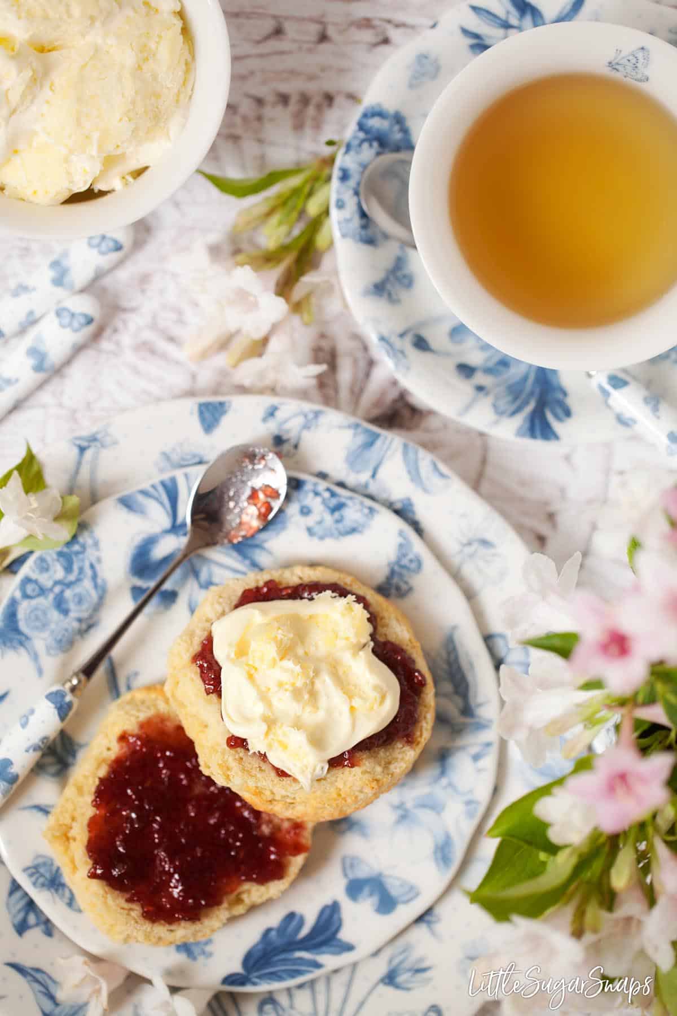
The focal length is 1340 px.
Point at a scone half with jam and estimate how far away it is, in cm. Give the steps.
Position in the image: (165, 833)
Endpoints: (86, 754), (244, 912)
Span in pixels = √((244 - 86)² + (912 - 754)²) = 223 px
True span ≈ 5.4 cm
Distance = focal length · true span / span in pixels = 1340 · 5.4 / 223 = 32.4 cm
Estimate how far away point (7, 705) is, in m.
0.332
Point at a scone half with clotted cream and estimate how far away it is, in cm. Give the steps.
Position in the image: (303, 691)
Endpoints: (191, 622), (414, 760)
Span in pixels = √((414 - 191)² + (760 - 622)²) = 262 px
True span ≈ 6.2 cm
Distance = focal length · true span / span in pixels = 1340 · 6.2 / 262 = 31.7 cm
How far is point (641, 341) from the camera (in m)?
0.304
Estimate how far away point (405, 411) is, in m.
0.347
